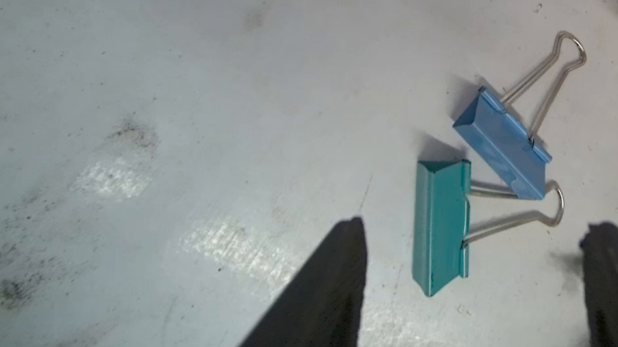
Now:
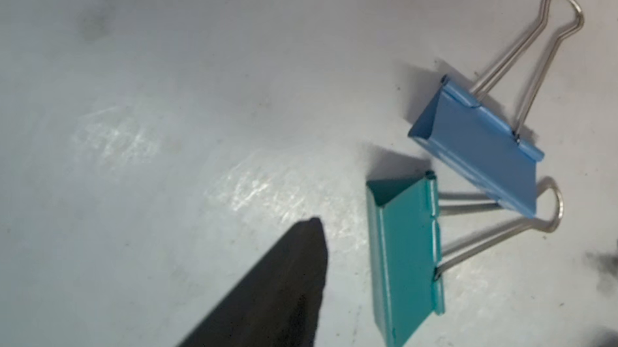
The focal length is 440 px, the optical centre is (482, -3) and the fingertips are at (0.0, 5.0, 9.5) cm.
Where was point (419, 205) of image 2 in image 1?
[456, 183]
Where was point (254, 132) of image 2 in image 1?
[344, 111]
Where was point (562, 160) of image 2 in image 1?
[564, 169]
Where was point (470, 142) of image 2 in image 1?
[498, 138]
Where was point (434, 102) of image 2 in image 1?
[474, 103]
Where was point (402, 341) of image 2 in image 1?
[434, 291]
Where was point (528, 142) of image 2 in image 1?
[540, 147]
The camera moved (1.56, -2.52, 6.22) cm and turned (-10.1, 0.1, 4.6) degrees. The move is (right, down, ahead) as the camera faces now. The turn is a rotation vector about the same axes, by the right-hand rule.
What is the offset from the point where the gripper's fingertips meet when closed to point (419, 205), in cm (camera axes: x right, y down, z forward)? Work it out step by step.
Match in image 1: (456, 183)
Lens distortion: small
Without the rotation = (456, 183) rotated by (10.1, -0.1, -4.6) degrees = (468, 99)
Shift in y = 99 − 205 = -106 px
Pixels from centre = 99 − (-3) = 102 px
Depth = (focal length × move down − pixels from centre × move ahead) / shift = (440 × (-2.52) − 102 × 6.22) / (-106) = (-1108.8 − 634.44) / (-106) = -1743.24 / (-106) = 16.4 cm
Right of the camera ≈ -2.3 cm
Down from the camera ≈ 7.3 cm
From the fingertips = (right, down, depth) − fingertips = (-2.3, 7.3, 16.4) − (0.0, 5.0, 9.5) = (-2.3, 2.3, 6.9) cm
Between the fingers? no
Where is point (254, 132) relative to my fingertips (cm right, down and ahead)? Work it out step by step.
Match in image 1: (344, 111)
Lens distortion: small
Without the rotation = (344, 111) rotated by (10.1, -0.1, -4.6) degrees = (354, 41)
Shift in x = 354 − 254 = 100 px
Pixels from centre = 354 − 482 = -128 px
Depth = (focal length × move right − pixels from centre × move ahead) / shift = (440 × 1.56 − (-128) × 6.22) / 100 = (686.4 − (-796.16)) / 100 = 1482.56 / 100 = 14.8 cm
Right of the camera ≈ -7.7 cm
Down from the camera ≈ 4.3 cm
From the fingertips = (right, down, depth) − fingertips = (-7.7, 4.3, 14.8) − (0.0, 5.0, 9.5) = (-7.7, -0.7, 5.3) cm
Between the fingers? no
